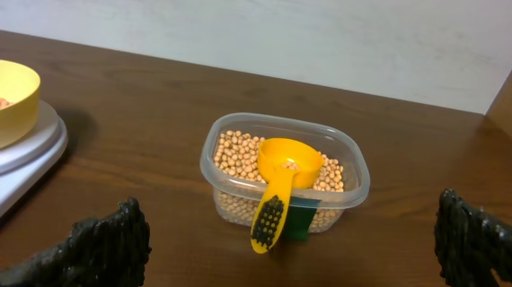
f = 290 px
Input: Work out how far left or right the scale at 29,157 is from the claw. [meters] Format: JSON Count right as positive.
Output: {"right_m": -0.237}
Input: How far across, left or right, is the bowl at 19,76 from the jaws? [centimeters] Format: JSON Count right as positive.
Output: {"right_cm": -27.0}
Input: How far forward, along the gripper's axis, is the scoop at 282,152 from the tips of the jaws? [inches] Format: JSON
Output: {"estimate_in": 7.9}
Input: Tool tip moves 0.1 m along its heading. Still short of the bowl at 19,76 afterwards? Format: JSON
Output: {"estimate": true}
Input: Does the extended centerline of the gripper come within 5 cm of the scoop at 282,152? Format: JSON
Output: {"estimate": false}
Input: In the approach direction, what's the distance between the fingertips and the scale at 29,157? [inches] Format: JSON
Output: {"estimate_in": 6.1}
